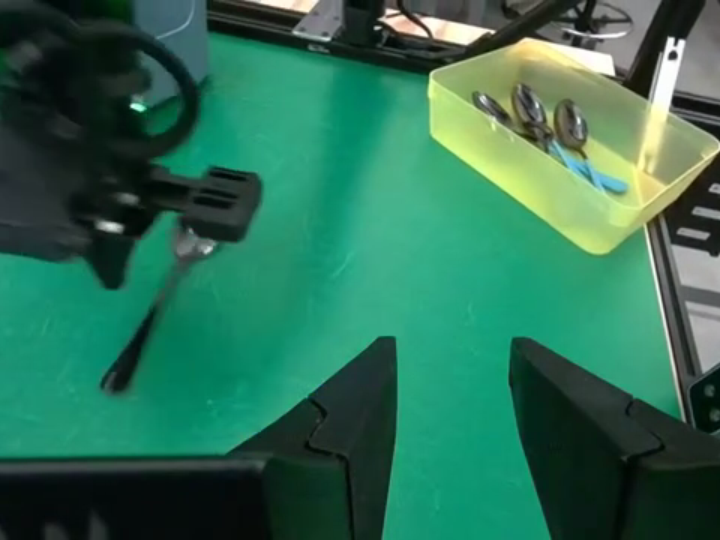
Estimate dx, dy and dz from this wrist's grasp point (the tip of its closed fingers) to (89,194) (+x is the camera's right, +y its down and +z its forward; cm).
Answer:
(-14.4, -5.4, 12.5)

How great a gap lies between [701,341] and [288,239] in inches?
58.03

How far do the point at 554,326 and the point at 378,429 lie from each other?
1.094ft

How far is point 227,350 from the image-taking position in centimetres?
34.9

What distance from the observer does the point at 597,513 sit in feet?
0.210

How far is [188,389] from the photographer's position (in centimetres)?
32.9

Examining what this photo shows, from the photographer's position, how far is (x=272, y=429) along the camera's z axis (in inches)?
2.63

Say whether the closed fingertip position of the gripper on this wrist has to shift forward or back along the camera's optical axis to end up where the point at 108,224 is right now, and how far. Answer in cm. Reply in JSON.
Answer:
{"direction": "forward", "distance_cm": 14.0}

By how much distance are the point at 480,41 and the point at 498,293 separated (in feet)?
1.142

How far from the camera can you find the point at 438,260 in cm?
41.5

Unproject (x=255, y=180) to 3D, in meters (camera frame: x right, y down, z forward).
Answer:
(-0.060, -0.052, 0.289)

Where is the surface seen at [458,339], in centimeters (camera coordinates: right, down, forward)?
(7.5, 5.3, 36.2)

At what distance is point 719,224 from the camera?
0.647m

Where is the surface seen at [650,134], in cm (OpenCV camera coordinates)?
(31.6, -14.8, 49.9)

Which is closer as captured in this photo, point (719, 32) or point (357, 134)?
point (357, 134)

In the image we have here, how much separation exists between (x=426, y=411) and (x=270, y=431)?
27.4 centimetres

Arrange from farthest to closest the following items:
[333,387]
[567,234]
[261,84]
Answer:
[261,84] → [567,234] → [333,387]

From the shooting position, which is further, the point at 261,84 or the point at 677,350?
the point at 261,84

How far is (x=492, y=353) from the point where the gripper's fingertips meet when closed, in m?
0.264

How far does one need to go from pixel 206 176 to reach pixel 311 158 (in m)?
0.220

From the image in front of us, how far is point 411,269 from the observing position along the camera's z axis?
0.407 meters

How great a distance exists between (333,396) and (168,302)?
0.328 meters

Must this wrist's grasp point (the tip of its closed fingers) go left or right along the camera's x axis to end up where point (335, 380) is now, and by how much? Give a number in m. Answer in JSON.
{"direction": "left", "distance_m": 0.025}

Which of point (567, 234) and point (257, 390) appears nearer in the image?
point (257, 390)

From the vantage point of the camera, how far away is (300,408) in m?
0.072

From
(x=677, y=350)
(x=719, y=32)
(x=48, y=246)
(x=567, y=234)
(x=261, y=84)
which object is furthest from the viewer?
(x=719, y=32)

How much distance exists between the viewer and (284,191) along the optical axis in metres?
0.460
